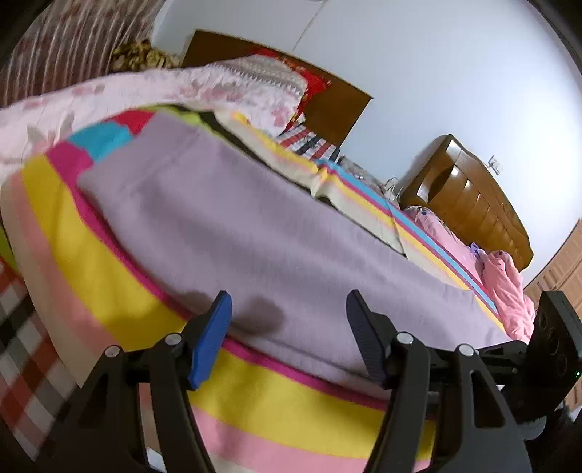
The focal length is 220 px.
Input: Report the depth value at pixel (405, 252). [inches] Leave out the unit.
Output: 13.8
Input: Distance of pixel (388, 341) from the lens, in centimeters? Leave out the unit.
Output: 7.6
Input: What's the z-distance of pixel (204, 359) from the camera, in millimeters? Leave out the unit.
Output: 74
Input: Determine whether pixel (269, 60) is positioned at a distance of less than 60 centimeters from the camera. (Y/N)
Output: N
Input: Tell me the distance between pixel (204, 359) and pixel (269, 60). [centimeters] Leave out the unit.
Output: 145.6
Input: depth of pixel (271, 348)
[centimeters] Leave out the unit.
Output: 13.6
